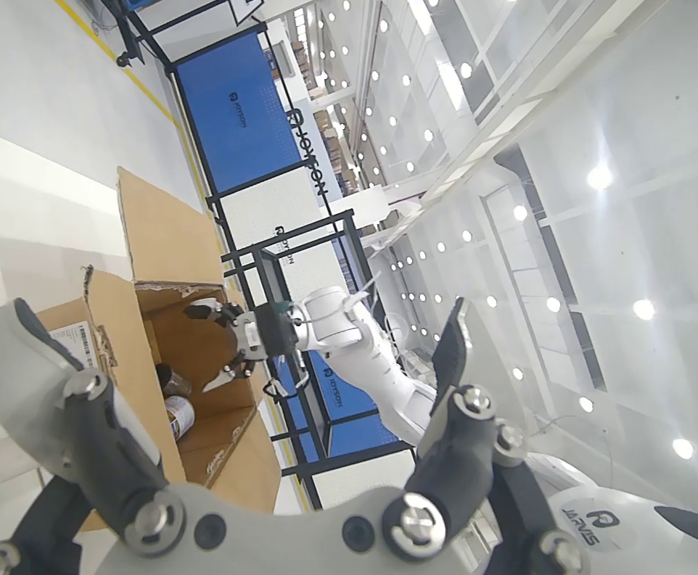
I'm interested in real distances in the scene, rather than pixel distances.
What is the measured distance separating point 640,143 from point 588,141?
0.544 meters

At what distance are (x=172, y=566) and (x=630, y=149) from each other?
5181mm

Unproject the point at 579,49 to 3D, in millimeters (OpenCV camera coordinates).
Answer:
(2339, -2410, 3742)

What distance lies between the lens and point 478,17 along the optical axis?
4218 mm

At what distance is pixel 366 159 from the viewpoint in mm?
5777

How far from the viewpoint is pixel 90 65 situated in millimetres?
1819

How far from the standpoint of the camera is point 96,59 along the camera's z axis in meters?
1.907

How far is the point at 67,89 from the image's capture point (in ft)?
5.017

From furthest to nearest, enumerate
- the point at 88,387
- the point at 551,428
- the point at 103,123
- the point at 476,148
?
the point at 551,428 > the point at 476,148 > the point at 103,123 > the point at 88,387

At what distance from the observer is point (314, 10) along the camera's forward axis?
4666 millimetres

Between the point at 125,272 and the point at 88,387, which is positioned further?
the point at 125,272

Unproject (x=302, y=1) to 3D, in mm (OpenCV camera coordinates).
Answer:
(-422, -2734, 3181)

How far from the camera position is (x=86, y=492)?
6.1cm

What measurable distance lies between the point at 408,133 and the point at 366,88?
0.956 metres

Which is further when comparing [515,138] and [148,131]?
[515,138]

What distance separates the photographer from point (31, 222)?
14.82 inches

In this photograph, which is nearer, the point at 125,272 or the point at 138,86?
the point at 125,272

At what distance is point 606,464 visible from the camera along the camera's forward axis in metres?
4.967

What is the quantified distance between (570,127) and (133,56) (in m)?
4.721

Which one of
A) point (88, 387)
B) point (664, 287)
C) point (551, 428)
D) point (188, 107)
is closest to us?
point (88, 387)

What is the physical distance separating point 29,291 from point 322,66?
5.961 m

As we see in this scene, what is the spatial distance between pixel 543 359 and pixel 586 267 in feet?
5.025

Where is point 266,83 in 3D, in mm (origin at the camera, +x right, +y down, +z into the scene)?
(-800, -2035, 3319)
